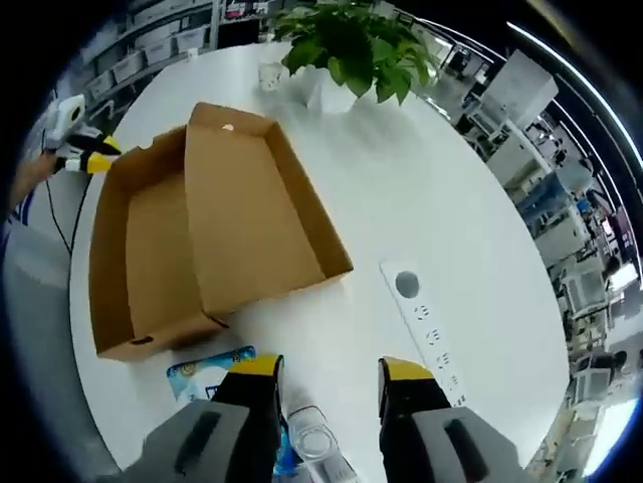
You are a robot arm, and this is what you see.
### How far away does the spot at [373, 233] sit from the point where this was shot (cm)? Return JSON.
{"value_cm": 31.7}

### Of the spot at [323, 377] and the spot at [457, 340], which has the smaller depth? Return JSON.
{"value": "spot at [323, 377]"}

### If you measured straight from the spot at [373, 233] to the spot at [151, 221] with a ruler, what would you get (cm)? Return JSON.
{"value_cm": 35.5}

